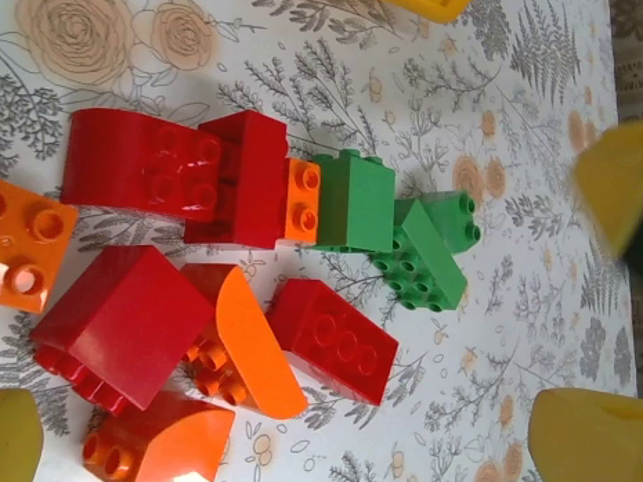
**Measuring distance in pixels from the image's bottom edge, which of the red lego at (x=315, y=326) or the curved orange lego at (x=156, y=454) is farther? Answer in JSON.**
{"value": "the red lego"}

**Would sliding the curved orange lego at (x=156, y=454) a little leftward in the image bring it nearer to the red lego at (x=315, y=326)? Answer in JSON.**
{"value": "no"}

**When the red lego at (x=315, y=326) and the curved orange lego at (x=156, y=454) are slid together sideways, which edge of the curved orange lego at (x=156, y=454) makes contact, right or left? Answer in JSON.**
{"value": "right"}

